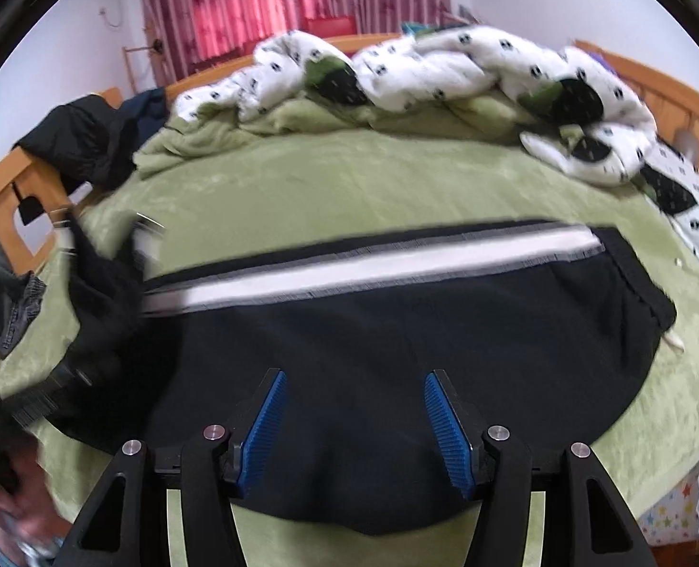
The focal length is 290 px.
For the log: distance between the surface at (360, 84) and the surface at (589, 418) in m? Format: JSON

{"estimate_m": 0.733}

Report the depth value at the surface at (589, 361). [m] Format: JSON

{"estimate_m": 0.183}

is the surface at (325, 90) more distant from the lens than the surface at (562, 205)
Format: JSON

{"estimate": true}

